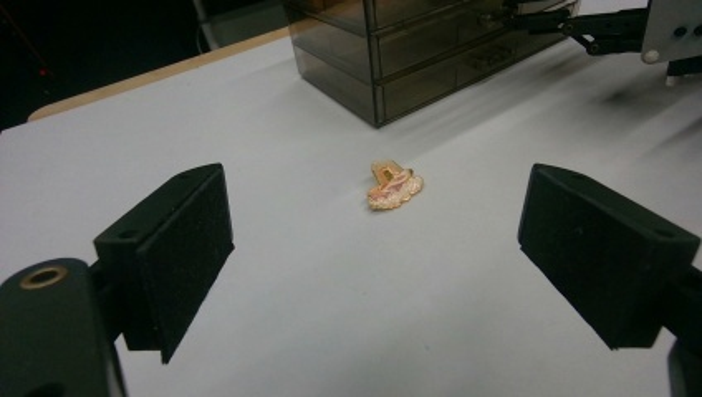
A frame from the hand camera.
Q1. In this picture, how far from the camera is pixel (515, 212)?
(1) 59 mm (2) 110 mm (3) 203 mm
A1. (3)

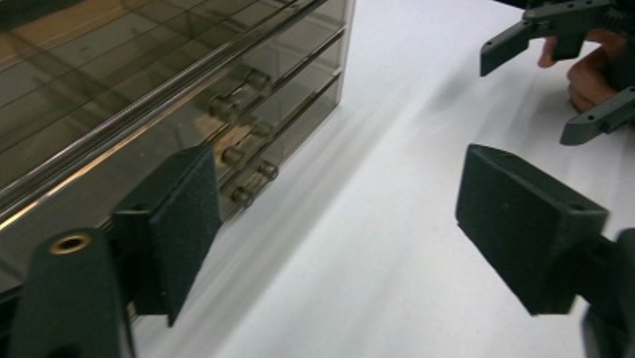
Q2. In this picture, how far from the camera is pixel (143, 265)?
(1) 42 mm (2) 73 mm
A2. (2)

